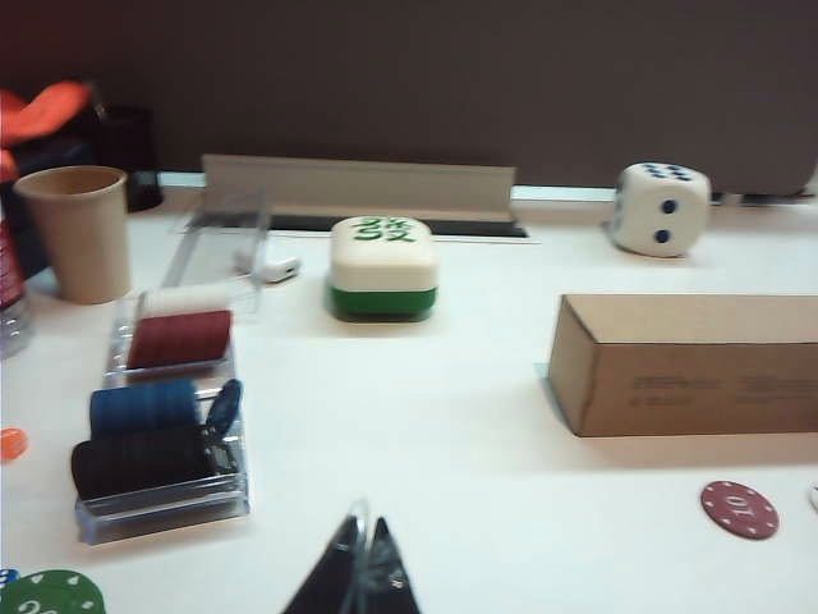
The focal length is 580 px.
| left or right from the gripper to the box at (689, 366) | Right. |
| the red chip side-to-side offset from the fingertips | 178 millimetres right. |
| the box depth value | 340 millimetres. |
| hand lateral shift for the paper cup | 244 millimetres left. |
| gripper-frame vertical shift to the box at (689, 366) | 115 millimetres down. |
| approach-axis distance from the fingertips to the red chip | 157 millimetres. |
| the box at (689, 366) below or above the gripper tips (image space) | Above. |
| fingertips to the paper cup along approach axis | 333 millimetres. |
